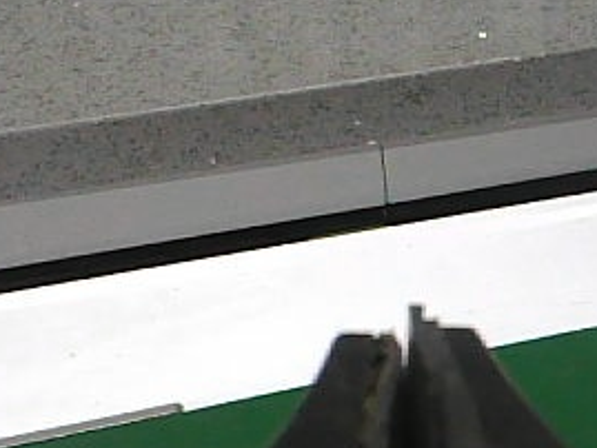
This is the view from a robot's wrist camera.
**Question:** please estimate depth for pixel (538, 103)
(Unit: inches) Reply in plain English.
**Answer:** From the look of it, pixel (538, 103) is 22.7 inches from the camera.

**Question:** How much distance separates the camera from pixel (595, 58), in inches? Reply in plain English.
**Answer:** The depth of pixel (595, 58) is 22.1 inches.

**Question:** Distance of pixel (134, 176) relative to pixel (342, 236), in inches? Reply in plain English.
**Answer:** A straight line from pixel (342, 236) to pixel (134, 176) would be 4.7 inches long.

